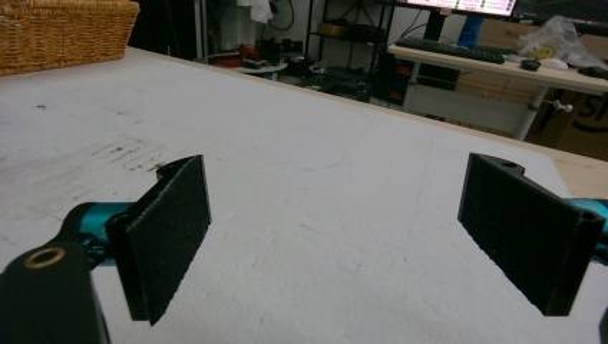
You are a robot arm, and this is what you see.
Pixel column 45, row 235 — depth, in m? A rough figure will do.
0.17

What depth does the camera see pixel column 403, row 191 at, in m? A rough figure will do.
0.25

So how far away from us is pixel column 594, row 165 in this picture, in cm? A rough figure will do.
38

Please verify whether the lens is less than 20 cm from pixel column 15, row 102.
no

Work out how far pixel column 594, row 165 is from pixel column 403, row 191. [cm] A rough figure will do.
31

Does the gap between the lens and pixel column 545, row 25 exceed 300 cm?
no

